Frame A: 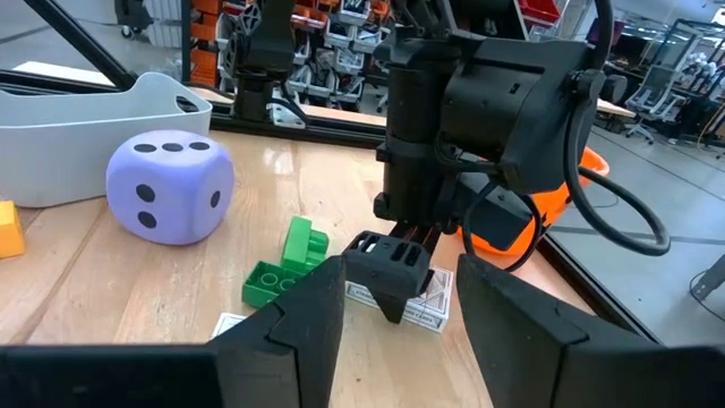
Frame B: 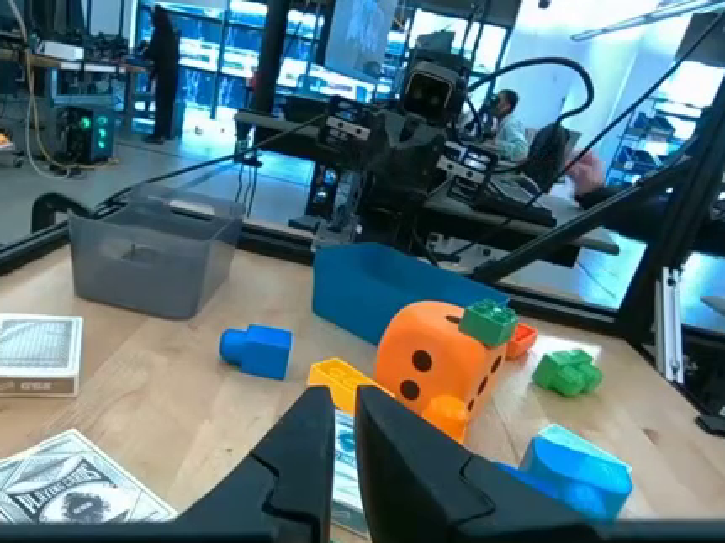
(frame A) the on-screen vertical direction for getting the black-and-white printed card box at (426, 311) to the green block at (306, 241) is up
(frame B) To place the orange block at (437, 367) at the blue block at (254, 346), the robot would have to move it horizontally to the left in the image.
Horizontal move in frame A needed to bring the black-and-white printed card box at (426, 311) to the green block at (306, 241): left.
